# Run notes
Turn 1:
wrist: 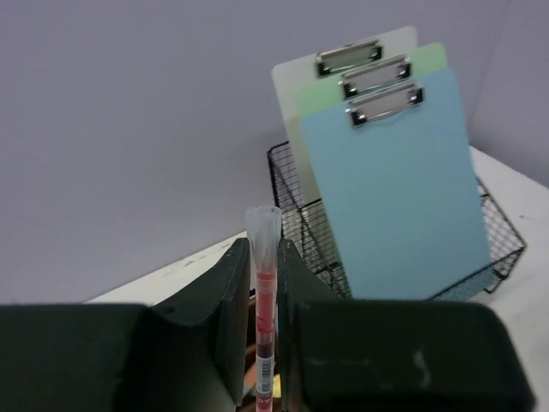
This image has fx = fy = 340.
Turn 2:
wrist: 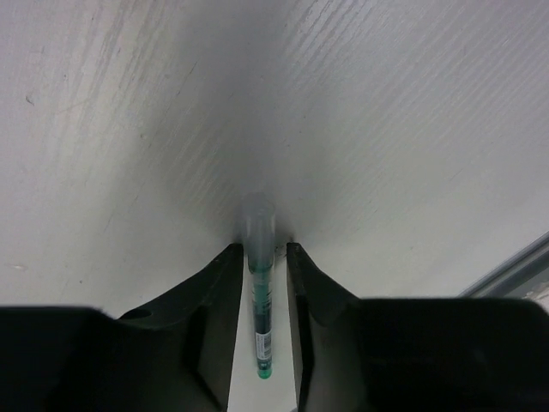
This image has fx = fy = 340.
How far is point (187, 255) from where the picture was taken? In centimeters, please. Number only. 15
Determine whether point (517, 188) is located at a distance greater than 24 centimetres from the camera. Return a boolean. false
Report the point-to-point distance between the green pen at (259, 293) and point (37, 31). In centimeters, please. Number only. 12
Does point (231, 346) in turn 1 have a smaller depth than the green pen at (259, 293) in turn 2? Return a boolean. true
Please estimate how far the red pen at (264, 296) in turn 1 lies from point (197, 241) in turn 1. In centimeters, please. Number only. 50
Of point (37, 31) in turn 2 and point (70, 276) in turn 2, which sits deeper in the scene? point (70, 276) in turn 2
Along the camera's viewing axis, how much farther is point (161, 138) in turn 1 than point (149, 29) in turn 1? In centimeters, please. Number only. 9
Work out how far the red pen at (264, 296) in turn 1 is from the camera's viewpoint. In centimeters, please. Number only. 14
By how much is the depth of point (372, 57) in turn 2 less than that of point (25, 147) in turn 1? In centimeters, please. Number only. 30
